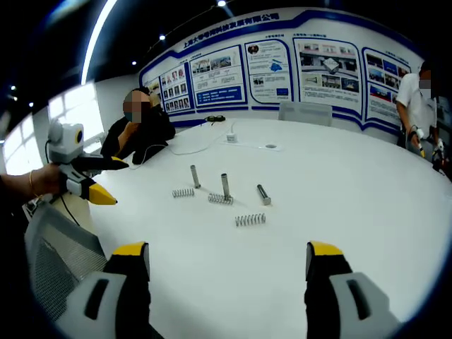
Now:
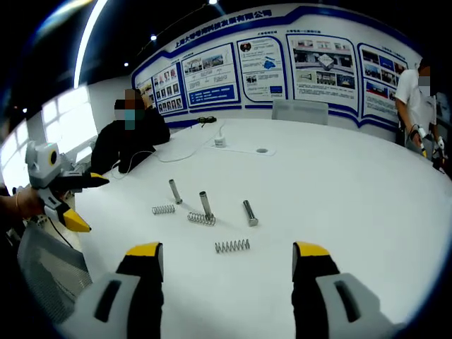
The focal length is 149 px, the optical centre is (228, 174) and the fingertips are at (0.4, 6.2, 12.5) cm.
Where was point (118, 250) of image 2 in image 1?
[136, 231]
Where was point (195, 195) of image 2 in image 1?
[215, 179]
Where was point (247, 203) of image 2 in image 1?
[261, 187]
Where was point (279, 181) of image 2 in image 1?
[288, 171]
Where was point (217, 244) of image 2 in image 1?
[237, 218]
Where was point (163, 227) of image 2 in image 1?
[183, 209]
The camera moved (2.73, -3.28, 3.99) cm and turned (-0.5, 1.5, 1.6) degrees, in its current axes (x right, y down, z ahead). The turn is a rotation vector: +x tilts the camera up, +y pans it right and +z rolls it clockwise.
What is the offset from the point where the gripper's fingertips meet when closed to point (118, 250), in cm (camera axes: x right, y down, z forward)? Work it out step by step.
Match in image 1: (136, 231)
Lens distortion: too large to triangulate
Depth by eye: about 20.2 cm
Right of the camera: about -21.5 cm
Down from the camera: about 14.8 cm
From the fingertips = (right, down, depth) - fingertips = (-21.5, 14.8, 20.2) - (0.4, 6.2, 12.5) = (-21.9, 8.6, 7.7) cm
If I closed now, would that point be between the fingertips? no
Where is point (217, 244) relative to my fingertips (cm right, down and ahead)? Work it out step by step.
Match in image 1: (237, 218)
Lens distortion: too large to triangulate
Depth by eye: about 21.4 cm
Right of the camera: about -1.7 cm
Down from the camera: about 11.0 cm
From the fingertips = (right, down, depth) - fingertips = (-1.7, 11.0, 21.4) - (0.4, 6.2, 12.5) = (-2.1, 4.8, 8.9) cm
If I closed now, would that point be between the fingertips? no
